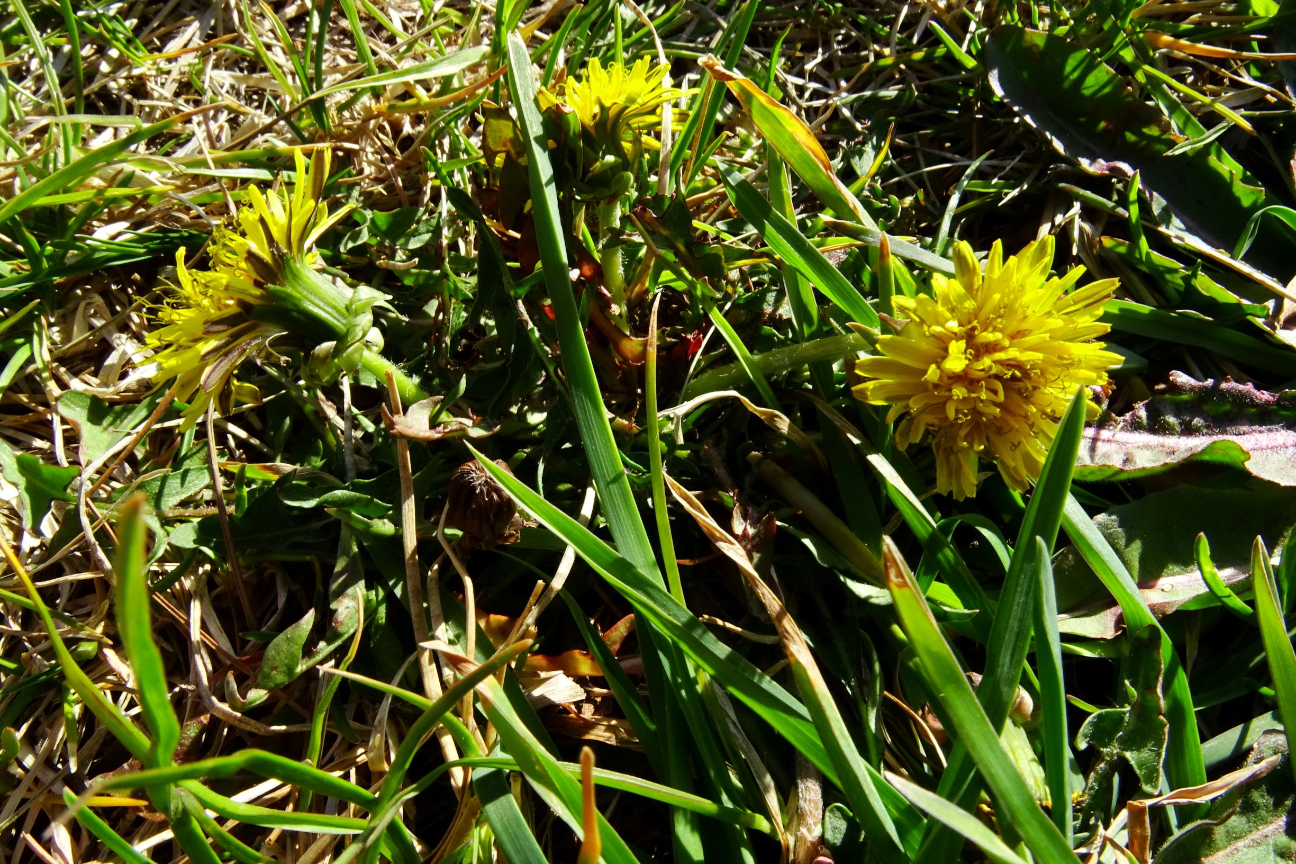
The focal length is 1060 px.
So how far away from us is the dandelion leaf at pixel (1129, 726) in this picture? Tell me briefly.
Approximately 13.4 cm.

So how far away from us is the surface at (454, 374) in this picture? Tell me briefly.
Approximately 16.6 cm.

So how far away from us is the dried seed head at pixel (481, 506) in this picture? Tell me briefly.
Approximately 14.1 cm.

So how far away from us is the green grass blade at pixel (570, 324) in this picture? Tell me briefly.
Approximately 14.1 cm.

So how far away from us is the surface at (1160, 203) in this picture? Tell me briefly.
Approximately 18.2 cm.

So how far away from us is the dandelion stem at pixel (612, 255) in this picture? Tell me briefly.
Approximately 15.9 cm.

